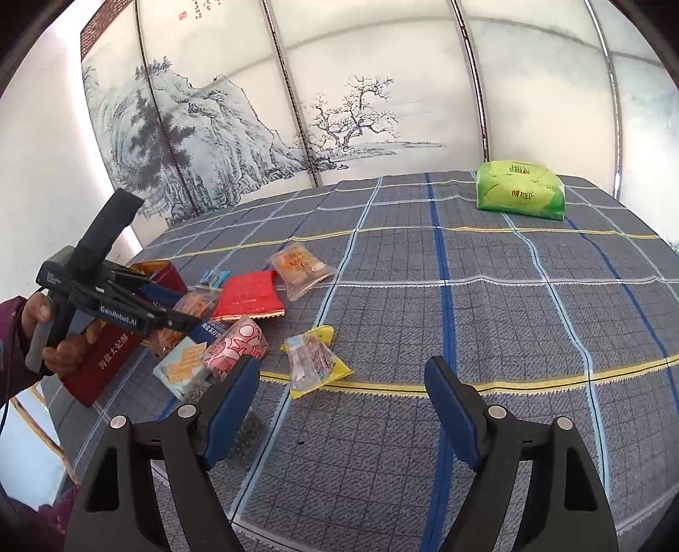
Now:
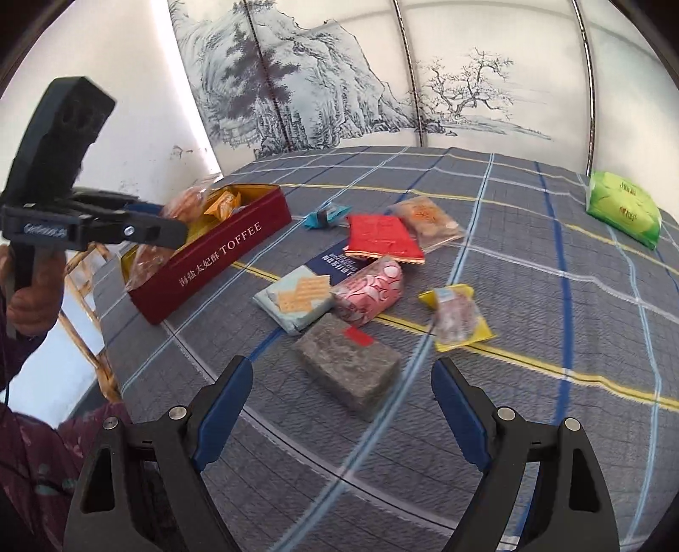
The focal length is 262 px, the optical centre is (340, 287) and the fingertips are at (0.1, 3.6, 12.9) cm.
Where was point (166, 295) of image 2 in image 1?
[91, 379]
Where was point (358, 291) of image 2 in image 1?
[218, 355]
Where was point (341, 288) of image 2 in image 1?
[206, 355]
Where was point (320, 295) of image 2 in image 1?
[199, 362]
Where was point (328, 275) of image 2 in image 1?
[205, 342]
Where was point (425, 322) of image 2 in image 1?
[290, 370]
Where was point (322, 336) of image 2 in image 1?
[193, 401]
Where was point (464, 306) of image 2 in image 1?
[315, 350]
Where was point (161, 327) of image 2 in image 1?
[93, 408]
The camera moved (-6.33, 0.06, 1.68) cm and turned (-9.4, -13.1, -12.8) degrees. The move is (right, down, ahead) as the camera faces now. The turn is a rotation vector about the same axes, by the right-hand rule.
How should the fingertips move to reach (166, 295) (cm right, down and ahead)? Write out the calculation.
Same point in image 1: (91, 379)
Lens distortion: too large to triangulate
Depth by eye ≈ 24.0 cm
Right of the camera ≈ -19.0 cm
Down from the camera ≈ 0.8 cm
From the fingertips = (right, down, depth) − fingertips = (-19.0, 0.8, 24.0) − (0.1, 3.6, 12.9) = (-19.1, -2.8, 11.1) cm
If I closed now, would that point be between the fingertips? no
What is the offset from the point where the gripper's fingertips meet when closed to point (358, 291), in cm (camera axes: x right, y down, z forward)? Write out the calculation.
Same point in image 1: (218, 355)
Lens distortion: too large to triangulate
Depth by eye ≈ 17.2 cm
Right of the camera = (x − centre x) × depth ÷ focal length = (358 − 340) × 17.2 ÷ 262 = 1.2 cm
Down from the camera = (y − centre y) × depth ÷ focal length = (291 − 287) × 17.2 ÷ 262 = 0.3 cm
From the fingertips = (right, down, depth) − fingertips = (1.2, 0.3, 17.2) − (0.1, 3.6, 12.9) = (1.1, -3.3, 4.3) cm
If I closed now, would that point be between the fingertips? no
